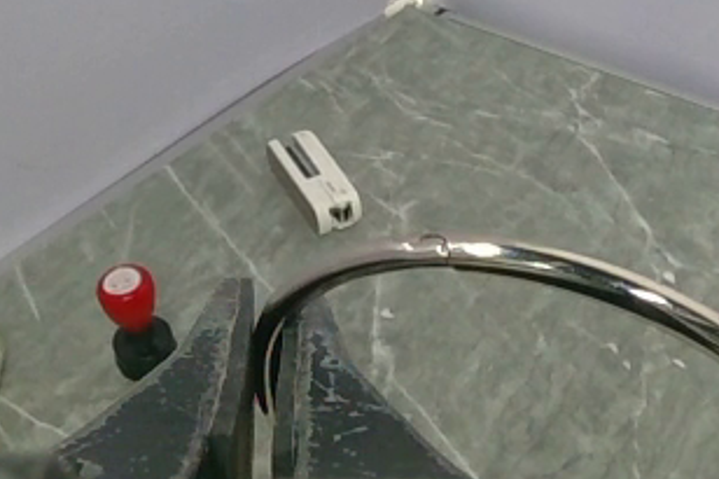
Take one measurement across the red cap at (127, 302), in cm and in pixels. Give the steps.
True span ≈ 4.1 cm
Endpoints: (127, 265), (127, 330)
Span in pixels = 330 - 265 = 65 px
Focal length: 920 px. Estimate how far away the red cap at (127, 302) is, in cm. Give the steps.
Distance from the camera = focal length × true span / span in pixels = 920 × 4.1 / 65 = 58.0 cm
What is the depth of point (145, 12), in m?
0.727
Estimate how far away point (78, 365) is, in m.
0.611
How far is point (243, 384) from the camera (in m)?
0.100
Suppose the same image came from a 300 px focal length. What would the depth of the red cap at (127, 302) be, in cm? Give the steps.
Distance from the camera = focal length × true span / span in pixels = 300 × 4.1 / 65 = 18.9 cm
